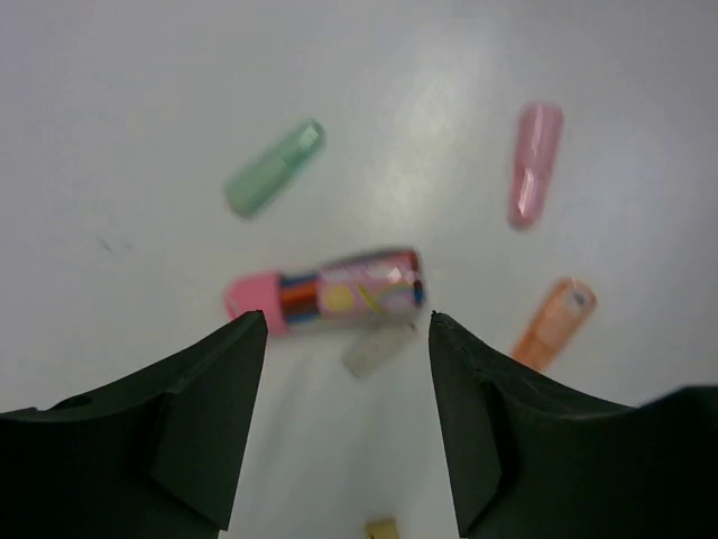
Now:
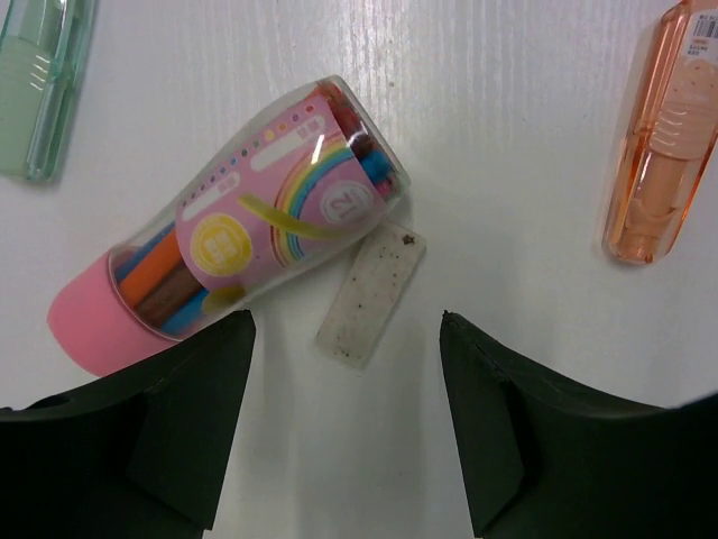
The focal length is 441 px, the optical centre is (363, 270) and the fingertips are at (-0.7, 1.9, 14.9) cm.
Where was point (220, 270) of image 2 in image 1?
[334, 310]
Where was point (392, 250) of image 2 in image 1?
[403, 326]
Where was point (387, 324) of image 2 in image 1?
[383, 361]
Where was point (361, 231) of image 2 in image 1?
[398, 317]
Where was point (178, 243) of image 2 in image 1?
[316, 287]
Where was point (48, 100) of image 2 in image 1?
[272, 179]
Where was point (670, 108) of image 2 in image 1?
[550, 322]
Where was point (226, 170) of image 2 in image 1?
[354, 268]
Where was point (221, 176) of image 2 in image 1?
[350, 268]
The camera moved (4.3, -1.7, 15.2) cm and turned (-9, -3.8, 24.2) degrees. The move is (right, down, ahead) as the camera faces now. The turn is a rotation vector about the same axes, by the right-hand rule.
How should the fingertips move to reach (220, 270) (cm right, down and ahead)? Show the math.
Match in image 1: (334, 310)
Lens distortion: small
Corrected for the turn = (334, 310) rotated by (9, 3.8, -24.2) degrees = (367, 245)
Parallax in x = 367 − 220 = 147 px
Pixels from centre = 367 − 363 = 4 px
Depth = (focal length × move right − pixels from centre × move ahead) ÷ parallax = (441 × 4.3 − 4 × 15.2) ÷ 147 = (1896.3 − 60.8) ÷ 147 = 1835.5 ÷ 147 = 12.5 cm
Right of the camera = (x − centre x) × depth ÷ focal length = (220 − 363) × 12.5 ÷ 441 = -4.1 cm
Down from the camera = (y − centre y) × depth ÷ focal length = (270 − 270) × 12.5 ÷ 441 = 0.0 cm
From the fingertips = (right, down, depth) − fingertips = (-4.1, 0.0, 12.5) − (-0.7, 1.9, 14.9) = (-3.4, -1.9, -2.4) cm
If I closed now, would that point be between the fingertips? no
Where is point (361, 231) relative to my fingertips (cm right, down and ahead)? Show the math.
Match in image 1: (398, 317)
Lens distortion: small
Corrected for the turn = (398, 317) rotated by (9, 3.8, -24.2) degrees = (429, 225)
Parallax in x = 429 − 361 = 68 px
Pixels from centre = 429 − 363 = 66 px
Depth = (focal length × move right − pixels from centre × move ahead) ÷ parallax = (441 × 4.3 − 66 × 15.2) ÷ 68 = (1896.3 − 1003.2) ÷ 68 = 893.1 ÷ 68 = 13.1 cm
Right of the camera = (x − centre x) × depth ÷ focal length = (361 − 363) × 13.1 ÷ 441 = -0.1 cm
Down from the camera = (y − centre y) × depth ÷ focal length = (231 − 270) × 13.1 ÷ 441 = -1.2 cm
From the fingertips = (right, down, depth) − fingertips = (-0.1, -1.2, 13.1) − (-0.7, 1.9, 14.9) = (0.6, -3.1, -1.8) cm
If I closed now, would that point be between the fingertips? no
